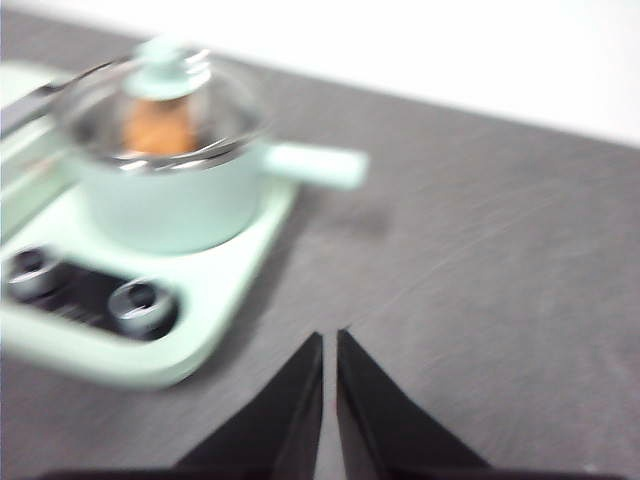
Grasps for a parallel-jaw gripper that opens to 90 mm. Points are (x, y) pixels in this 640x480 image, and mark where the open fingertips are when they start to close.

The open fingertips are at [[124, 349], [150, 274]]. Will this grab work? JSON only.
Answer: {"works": true}

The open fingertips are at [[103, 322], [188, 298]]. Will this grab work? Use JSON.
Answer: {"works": true}

